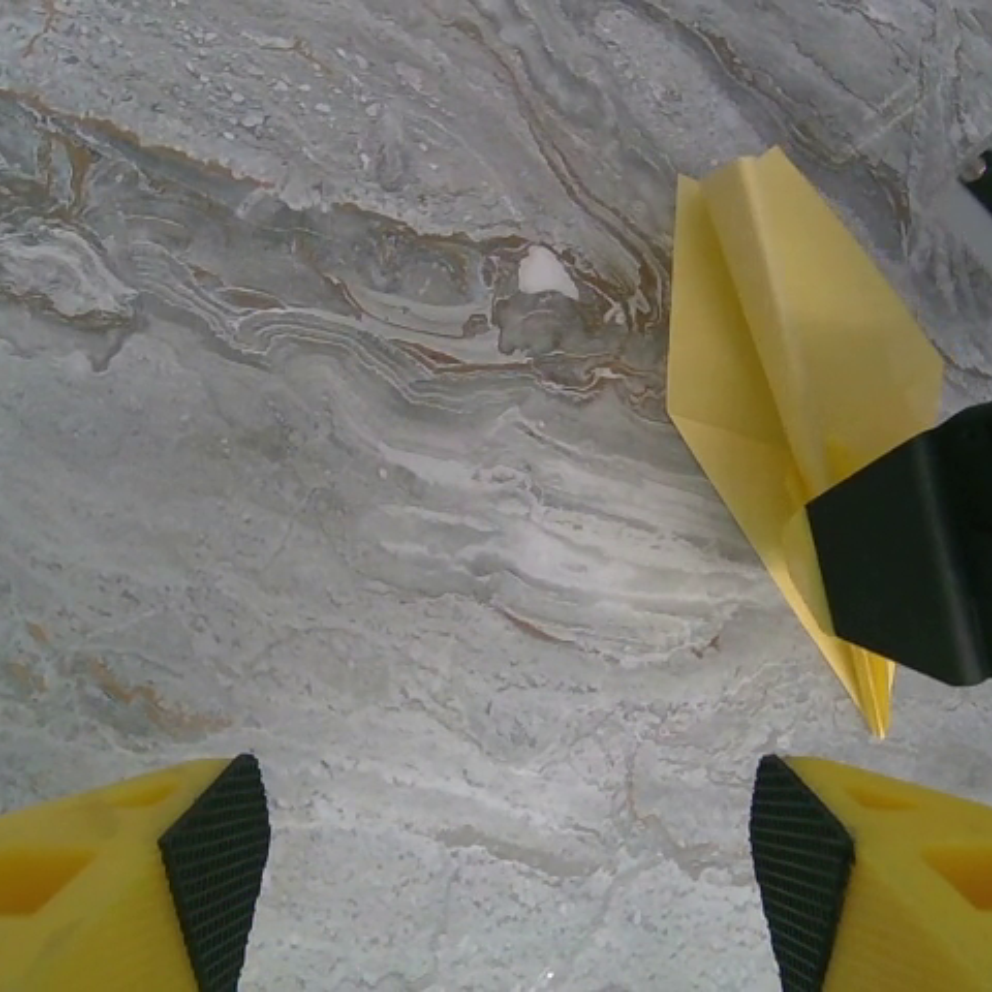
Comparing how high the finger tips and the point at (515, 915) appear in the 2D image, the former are higher.
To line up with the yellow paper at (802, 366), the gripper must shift right.
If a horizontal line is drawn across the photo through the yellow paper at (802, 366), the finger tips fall below it.
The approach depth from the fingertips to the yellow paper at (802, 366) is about 7 inches.
